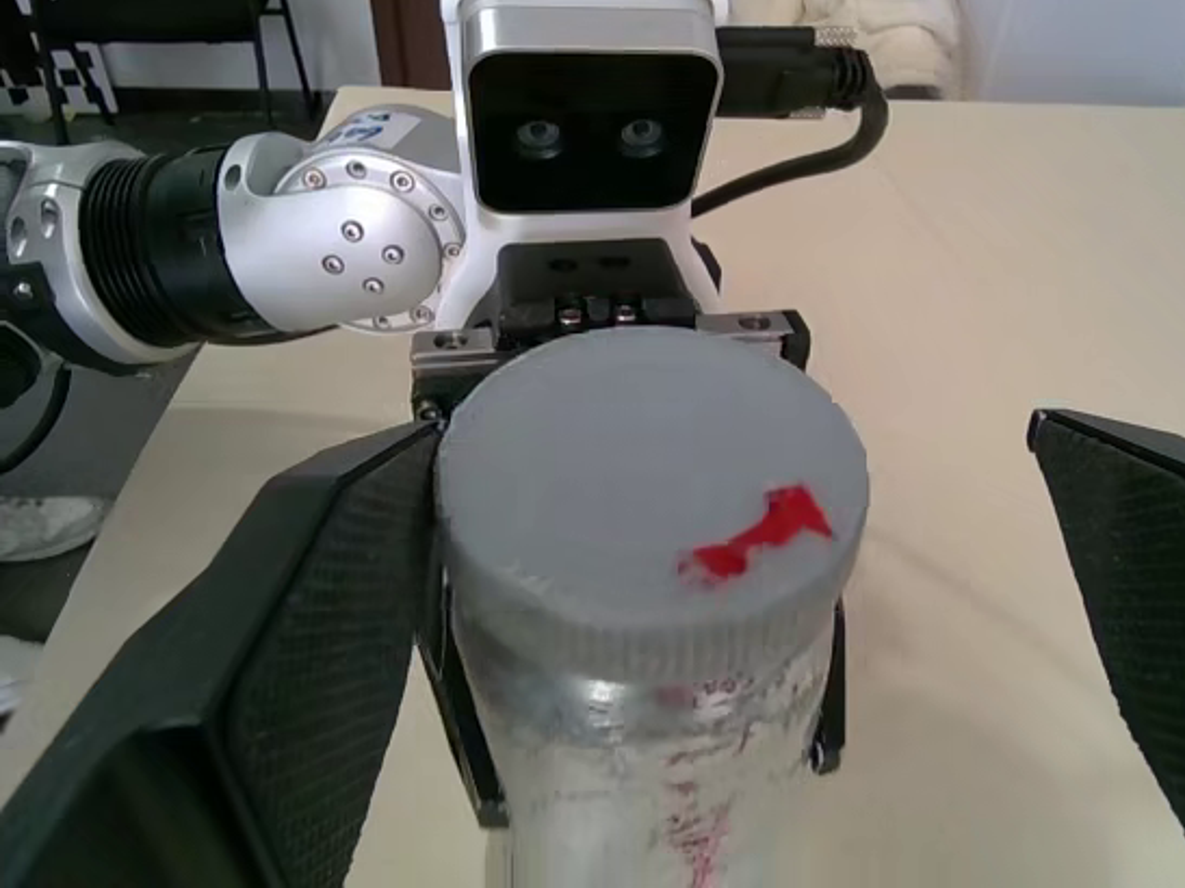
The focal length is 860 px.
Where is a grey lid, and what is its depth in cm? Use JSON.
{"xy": [622, 449], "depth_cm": 9.2}
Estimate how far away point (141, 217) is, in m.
0.233
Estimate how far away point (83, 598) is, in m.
0.275
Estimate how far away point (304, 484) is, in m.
0.074
